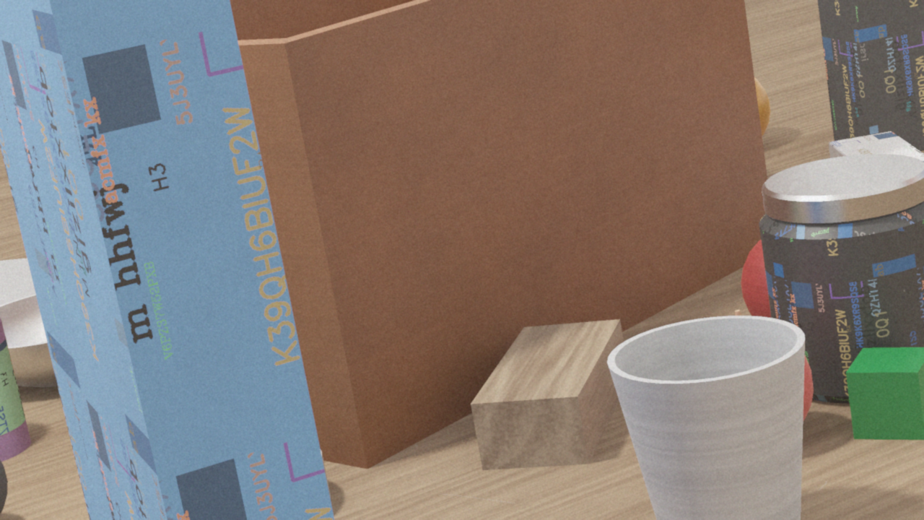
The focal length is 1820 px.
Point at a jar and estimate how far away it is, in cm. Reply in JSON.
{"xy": [846, 258], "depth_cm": 87.2}
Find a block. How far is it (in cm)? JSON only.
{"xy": [548, 397], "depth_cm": 87.8}
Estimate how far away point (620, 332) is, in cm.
97.7
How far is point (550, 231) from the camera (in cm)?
101.9
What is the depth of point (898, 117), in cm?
136.3
